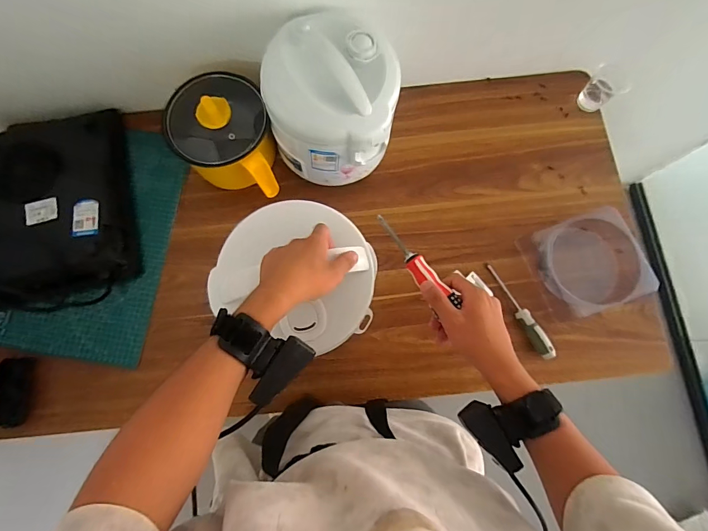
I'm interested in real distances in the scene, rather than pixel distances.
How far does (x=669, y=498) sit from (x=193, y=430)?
5.834ft

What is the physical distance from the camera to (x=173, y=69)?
3.282 ft

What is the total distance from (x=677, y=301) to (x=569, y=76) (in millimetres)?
1118

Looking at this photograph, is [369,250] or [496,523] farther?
[369,250]

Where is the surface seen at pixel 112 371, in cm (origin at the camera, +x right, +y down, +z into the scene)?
(-43.9, 19.1, 66.9)

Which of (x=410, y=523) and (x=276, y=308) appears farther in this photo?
(x=276, y=308)

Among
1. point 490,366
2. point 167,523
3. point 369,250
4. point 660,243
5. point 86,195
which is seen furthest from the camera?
point 660,243

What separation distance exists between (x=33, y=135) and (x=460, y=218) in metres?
0.835

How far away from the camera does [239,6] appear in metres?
0.984

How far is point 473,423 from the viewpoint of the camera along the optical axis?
16.13 inches

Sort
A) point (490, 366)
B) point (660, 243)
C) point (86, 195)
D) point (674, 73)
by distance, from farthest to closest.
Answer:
point (660, 243), point (674, 73), point (86, 195), point (490, 366)

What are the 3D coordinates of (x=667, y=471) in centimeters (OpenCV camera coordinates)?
(111.0, 72.9, 139.4)

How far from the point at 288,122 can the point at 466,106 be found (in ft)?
1.378

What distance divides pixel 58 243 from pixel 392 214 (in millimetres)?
609

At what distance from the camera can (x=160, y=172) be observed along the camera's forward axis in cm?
73.3

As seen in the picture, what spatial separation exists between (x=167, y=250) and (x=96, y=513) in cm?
51.3

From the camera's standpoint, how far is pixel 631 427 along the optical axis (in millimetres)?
1460

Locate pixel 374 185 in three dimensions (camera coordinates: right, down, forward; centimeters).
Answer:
(3.9, -15.5, 72.0)

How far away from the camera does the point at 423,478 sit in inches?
14.08

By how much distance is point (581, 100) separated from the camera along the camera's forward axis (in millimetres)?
787

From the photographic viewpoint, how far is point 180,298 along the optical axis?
2.245 ft

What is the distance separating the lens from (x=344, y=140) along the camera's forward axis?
1.757 ft
